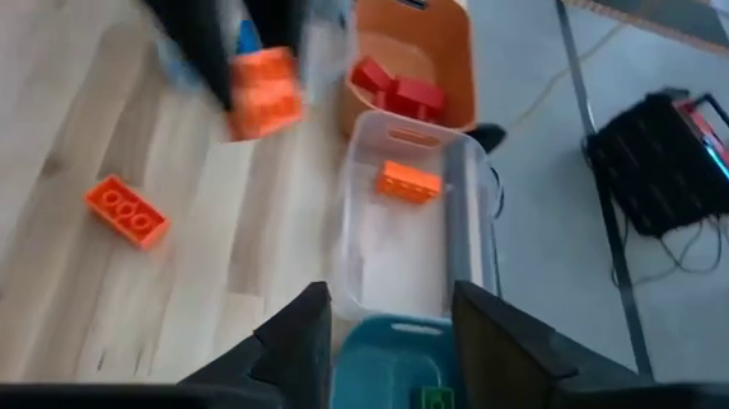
- Is the orange block at [117, 203] inside a full-height crop that spans from the image's left edge to the gripper?
= yes
- Suppose the orange block at [117, 203] gets nudged to the right in the picture; would it end up more centred?
= yes
